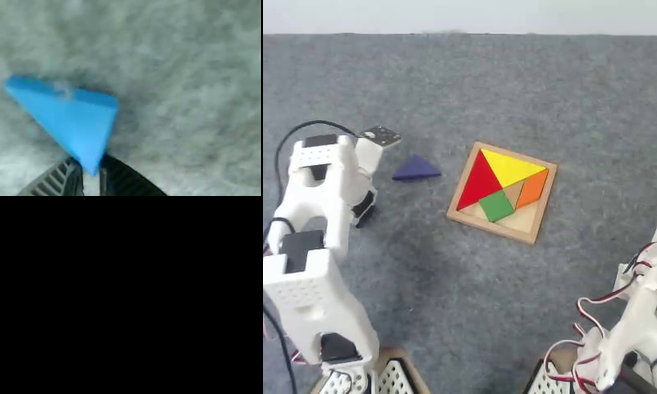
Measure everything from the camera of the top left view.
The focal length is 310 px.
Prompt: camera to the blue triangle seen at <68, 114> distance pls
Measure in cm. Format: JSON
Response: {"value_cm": 9.4}

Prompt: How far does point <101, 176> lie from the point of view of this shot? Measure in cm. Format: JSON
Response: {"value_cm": 10.6}

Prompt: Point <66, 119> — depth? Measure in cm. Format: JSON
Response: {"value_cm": 9.4}

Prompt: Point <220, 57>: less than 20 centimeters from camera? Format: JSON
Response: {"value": true}

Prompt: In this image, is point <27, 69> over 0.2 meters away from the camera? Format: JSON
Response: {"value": false}

